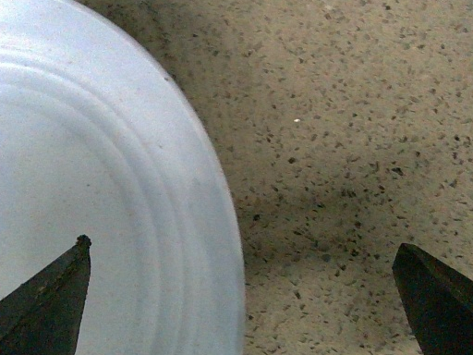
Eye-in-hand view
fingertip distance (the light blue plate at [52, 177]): 7.7 centimetres.
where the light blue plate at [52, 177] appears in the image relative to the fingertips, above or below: Above.
